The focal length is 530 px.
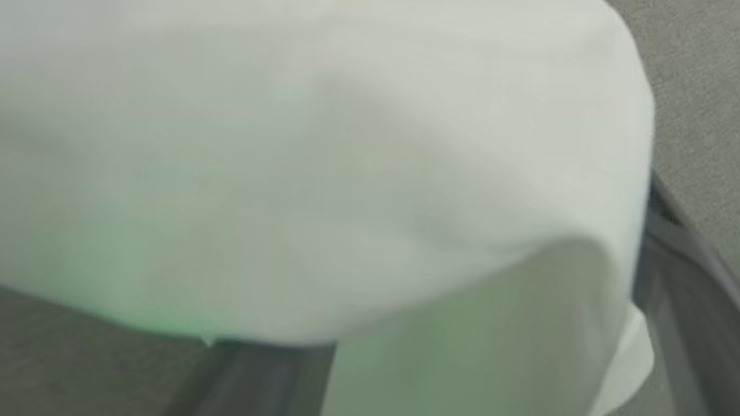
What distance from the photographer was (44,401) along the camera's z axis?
0.143m

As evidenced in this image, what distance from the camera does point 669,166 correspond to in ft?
0.769

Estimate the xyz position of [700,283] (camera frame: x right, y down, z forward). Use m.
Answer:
(0.046, 0.011, 0.069)

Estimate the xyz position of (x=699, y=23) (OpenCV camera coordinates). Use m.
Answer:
(0.185, -0.103, 0.261)

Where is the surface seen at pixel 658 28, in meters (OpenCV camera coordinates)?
(0.150, -0.093, 0.246)

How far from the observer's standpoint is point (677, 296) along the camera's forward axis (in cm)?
7.0

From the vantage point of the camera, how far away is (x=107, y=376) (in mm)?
148

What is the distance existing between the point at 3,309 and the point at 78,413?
0.030 metres

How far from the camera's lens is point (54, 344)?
145mm

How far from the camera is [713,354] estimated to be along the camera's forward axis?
0.063 meters

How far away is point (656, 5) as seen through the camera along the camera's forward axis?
24.7 cm

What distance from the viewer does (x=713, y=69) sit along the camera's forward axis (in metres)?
0.261

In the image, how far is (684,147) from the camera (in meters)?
0.247
